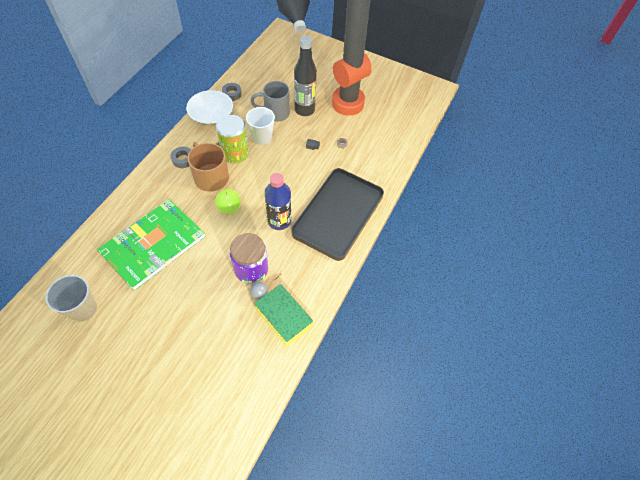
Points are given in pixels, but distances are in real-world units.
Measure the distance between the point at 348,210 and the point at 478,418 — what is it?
980 millimetres

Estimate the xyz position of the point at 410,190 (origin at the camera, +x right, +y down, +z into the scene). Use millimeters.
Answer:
(412, -225, 2188)

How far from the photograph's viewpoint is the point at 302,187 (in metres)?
1.244

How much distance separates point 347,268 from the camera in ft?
3.703

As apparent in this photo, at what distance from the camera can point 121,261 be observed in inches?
43.21

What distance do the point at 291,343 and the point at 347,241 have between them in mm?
286

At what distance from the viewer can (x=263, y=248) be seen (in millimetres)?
1029

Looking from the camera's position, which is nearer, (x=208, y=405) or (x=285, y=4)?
(x=208, y=405)

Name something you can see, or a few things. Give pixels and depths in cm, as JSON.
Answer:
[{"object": "book", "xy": [151, 244], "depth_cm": 112.3}]

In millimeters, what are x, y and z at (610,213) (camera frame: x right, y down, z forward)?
(1310, -119, 2167)

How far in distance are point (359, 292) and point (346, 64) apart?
0.948 metres

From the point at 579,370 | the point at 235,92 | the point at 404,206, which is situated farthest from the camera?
the point at 404,206

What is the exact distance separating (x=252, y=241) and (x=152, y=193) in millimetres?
352

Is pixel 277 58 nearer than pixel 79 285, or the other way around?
pixel 79 285

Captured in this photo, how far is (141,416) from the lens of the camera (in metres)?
0.944

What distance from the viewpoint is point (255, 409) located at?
0.959m

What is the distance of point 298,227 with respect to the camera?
3.863ft

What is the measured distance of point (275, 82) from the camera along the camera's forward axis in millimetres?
1323
